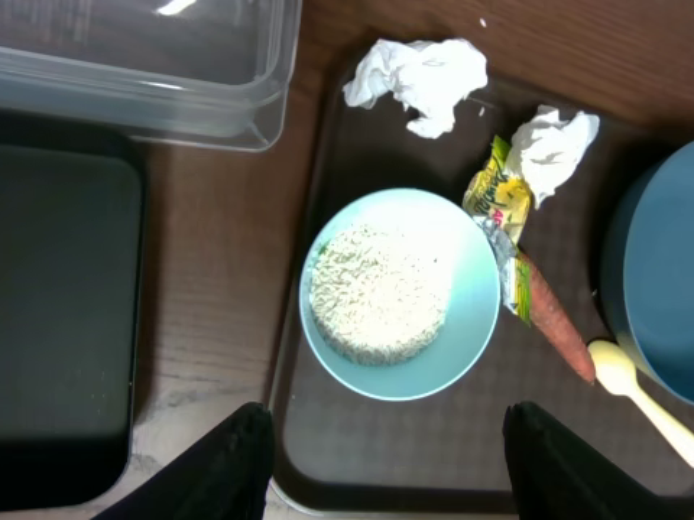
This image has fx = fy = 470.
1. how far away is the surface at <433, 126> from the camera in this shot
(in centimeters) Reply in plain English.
29.9cm or so.
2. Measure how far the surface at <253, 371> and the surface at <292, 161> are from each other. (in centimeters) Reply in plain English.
About 13.2cm apart.
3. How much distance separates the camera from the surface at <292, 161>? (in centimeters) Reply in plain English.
That's 29.5cm.
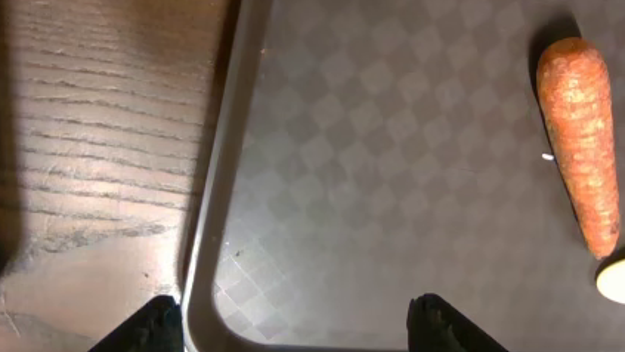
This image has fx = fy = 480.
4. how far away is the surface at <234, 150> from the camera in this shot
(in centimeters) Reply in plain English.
19.1cm or so.
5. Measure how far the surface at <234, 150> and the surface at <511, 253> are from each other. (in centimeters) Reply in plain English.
About 15.6cm apart.
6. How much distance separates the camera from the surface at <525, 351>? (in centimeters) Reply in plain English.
That's 28.6cm.
